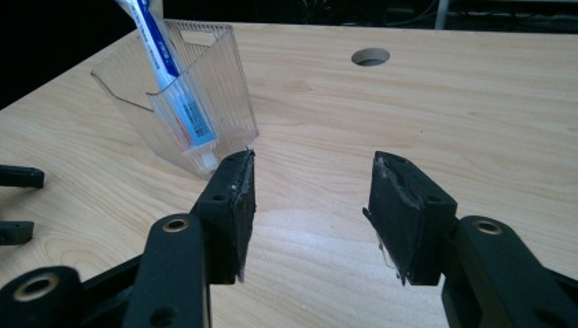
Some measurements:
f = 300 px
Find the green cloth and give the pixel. I don't see the green cloth anywhere in the frame.
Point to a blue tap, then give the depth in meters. This photo doesn't show any blue tap.
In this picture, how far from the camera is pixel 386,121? Roughly 0.302 meters.
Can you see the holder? Yes.
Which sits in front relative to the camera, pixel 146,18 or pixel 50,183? Pixel 146,18.
